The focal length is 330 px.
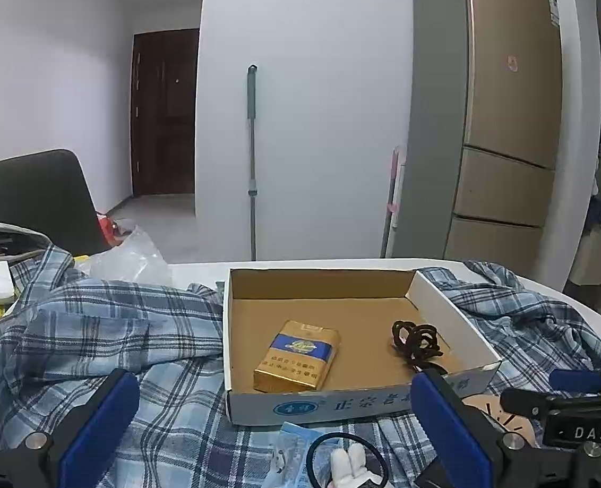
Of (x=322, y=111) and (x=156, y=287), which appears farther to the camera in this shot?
(x=322, y=111)

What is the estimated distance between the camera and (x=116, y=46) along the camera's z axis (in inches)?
106.64

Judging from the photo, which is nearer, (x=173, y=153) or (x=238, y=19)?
(x=238, y=19)

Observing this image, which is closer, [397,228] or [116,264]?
[116,264]

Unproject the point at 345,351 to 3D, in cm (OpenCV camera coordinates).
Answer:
(4.4, 10.3, 30.1)

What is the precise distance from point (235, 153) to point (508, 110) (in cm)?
110.2

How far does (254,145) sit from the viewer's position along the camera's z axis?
4.378 ft

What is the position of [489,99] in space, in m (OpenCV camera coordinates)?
(0.653, -0.510, 0.905)

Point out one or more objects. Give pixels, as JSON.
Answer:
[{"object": "table", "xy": [557, 289]}, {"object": "black hair tie", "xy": [348, 468]}]

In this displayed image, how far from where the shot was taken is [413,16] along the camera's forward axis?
1199mm

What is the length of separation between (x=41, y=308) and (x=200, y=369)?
0.15 meters

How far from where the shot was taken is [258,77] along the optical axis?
4.083 ft

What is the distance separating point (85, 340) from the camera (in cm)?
22.2

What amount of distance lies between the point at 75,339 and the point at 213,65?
129.8cm

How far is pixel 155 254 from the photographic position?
0.42 meters

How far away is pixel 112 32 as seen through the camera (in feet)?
8.28

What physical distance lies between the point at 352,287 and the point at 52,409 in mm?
340

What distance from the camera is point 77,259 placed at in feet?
1.31
